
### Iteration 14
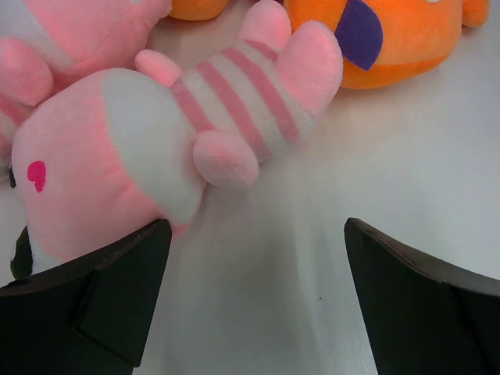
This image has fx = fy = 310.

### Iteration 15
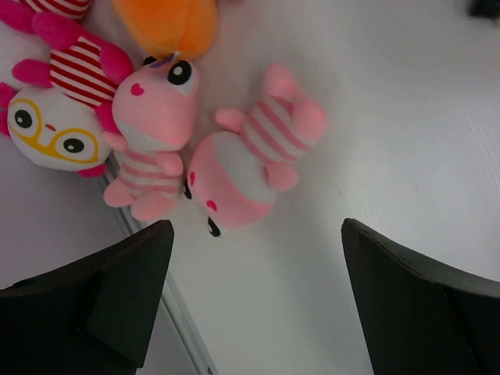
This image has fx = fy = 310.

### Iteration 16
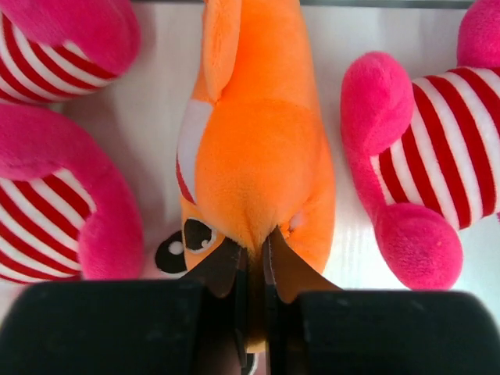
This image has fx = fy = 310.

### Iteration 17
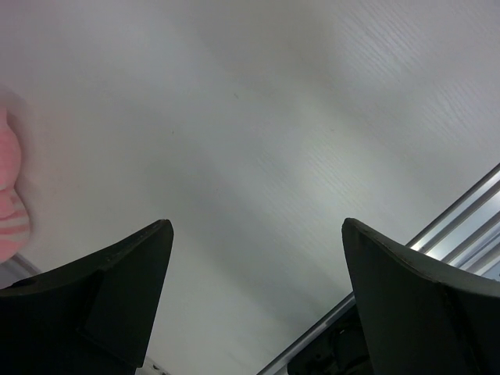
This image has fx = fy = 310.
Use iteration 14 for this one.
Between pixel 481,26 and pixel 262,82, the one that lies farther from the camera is pixel 481,26.
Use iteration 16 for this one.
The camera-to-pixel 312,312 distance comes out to 0.03 m.
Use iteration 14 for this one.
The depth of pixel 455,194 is 0.21 m.
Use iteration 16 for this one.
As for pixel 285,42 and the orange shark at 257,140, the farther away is pixel 285,42.
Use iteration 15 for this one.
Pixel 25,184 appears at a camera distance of 0.38 m.
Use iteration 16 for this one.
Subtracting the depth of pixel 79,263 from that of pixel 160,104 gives 0.04 m.
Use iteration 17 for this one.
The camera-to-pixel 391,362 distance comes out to 0.09 m.
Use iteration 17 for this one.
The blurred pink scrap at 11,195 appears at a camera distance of 0.35 m.
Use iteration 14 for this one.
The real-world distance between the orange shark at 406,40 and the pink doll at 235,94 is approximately 0.11 m.
